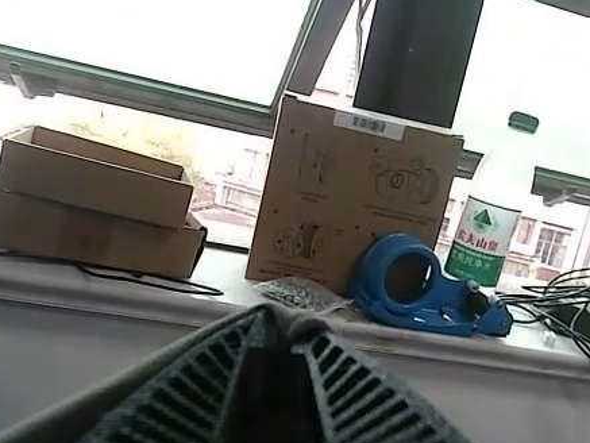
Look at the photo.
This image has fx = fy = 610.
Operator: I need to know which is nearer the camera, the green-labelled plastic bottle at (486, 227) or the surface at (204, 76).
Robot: The green-labelled plastic bottle at (486, 227).
